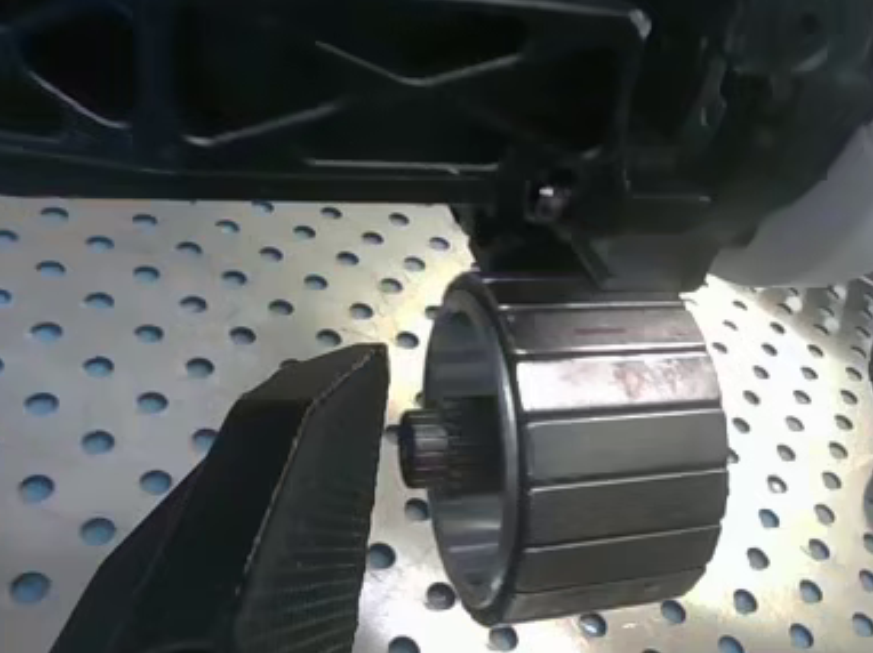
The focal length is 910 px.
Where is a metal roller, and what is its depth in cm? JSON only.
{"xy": [563, 444], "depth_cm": 8.6}
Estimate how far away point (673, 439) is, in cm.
9.1
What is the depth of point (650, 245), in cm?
9.3
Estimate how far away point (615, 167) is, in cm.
8.2
